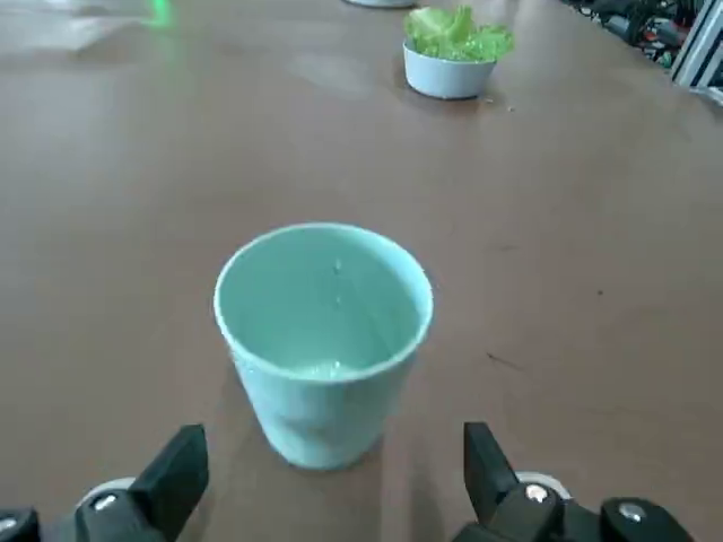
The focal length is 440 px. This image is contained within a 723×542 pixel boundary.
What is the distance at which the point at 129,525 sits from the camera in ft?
0.293

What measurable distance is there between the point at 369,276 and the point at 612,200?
11.64 inches

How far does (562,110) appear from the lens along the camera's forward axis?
1.748 feet

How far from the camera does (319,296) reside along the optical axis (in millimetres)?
197

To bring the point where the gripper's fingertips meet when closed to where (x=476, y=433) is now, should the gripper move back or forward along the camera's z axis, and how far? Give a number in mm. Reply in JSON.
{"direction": "back", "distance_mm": 27}

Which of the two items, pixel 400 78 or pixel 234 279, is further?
pixel 400 78

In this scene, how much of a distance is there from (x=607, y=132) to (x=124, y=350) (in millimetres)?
519

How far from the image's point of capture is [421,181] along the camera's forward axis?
0.380 m

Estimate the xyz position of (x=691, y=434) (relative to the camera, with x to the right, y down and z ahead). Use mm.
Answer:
(161, 79, 212)

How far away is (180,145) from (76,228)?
137mm

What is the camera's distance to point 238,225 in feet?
1.033

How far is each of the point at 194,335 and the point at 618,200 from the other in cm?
35.8

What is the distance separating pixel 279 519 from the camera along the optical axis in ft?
0.563

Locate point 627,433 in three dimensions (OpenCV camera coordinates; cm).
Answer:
(12.8, 7.8, 21.0)

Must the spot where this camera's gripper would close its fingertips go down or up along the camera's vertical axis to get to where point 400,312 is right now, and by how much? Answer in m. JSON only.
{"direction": "up", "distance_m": 0.039}

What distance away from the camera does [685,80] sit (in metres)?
0.614

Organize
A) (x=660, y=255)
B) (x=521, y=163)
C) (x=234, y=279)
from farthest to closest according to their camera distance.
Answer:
1. (x=521, y=163)
2. (x=660, y=255)
3. (x=234, y=279)

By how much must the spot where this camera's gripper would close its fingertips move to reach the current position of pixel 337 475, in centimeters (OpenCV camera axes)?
(-0.2, 3.2, 3.0)

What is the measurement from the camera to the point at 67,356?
0.222 metres

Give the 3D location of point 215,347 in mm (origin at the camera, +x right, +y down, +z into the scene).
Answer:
(-78, 40, 232)

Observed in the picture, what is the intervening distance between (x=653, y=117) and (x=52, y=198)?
2.097 feet

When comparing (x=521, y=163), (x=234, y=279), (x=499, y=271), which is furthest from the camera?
(x=521, y=163)

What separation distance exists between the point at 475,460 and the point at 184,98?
0.495 metres

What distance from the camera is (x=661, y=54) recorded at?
2.498 feet

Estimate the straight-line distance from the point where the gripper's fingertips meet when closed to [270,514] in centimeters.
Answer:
5.3

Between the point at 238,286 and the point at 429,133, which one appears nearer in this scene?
the point at 238,286

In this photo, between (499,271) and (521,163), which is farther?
(521,163)
